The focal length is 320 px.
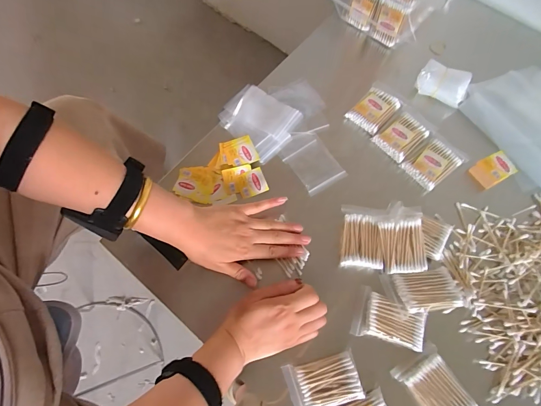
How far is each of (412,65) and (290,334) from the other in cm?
49.9

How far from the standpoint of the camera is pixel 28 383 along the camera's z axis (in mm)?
330

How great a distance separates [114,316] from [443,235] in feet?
2.700

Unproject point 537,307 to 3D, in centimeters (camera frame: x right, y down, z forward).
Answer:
(34.6, 13.5, 41.4)

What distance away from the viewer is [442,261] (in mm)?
450

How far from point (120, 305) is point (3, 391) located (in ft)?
2.050

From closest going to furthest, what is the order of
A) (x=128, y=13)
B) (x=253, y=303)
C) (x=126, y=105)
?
(x=253, y=303) → (x=126, y=105) → (x=128, y=13)

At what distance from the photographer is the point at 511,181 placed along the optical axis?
49.0 centimetres

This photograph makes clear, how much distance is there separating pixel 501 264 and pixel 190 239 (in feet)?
1.393

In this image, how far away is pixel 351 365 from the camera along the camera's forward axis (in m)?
0.404

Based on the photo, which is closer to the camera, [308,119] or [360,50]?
[308,119]

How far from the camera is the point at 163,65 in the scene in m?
1.144

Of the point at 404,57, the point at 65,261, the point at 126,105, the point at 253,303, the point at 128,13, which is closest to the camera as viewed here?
the point at 253,303

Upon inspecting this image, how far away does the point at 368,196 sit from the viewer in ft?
1.591

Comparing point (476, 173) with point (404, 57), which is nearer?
point (476, 173)

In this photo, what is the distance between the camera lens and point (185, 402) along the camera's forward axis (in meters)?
0.298

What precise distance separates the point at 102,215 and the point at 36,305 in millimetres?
177

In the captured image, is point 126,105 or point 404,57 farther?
point 126,105

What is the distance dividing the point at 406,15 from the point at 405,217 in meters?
0.338

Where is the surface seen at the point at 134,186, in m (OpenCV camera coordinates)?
(-0.157, -0.019, 0.369)

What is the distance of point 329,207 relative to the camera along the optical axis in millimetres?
484

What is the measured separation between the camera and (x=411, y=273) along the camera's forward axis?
0.436m

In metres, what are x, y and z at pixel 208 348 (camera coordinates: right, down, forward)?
(-0.070, 0.167, 0.366)
